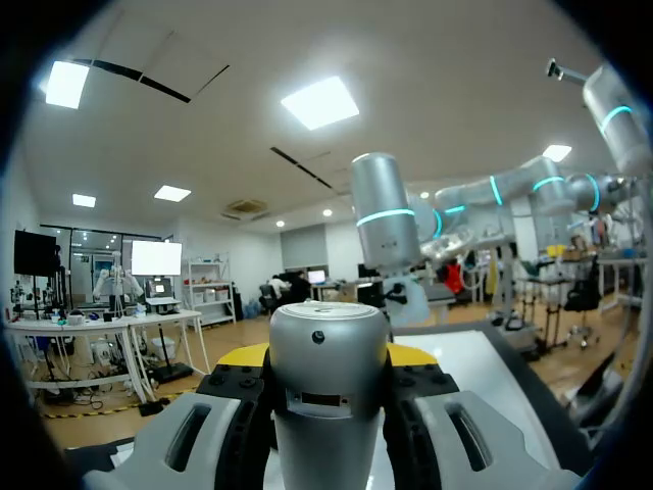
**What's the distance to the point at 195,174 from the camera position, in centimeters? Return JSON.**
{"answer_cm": 259.4}

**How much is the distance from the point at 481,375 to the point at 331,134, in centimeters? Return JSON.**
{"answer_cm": 262.5}

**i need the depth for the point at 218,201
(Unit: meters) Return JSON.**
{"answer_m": 3.765}

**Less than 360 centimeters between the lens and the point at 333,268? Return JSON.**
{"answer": false}

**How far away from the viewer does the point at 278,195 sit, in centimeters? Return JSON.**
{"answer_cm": 401.1}

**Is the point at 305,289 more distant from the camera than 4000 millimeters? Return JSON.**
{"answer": true}

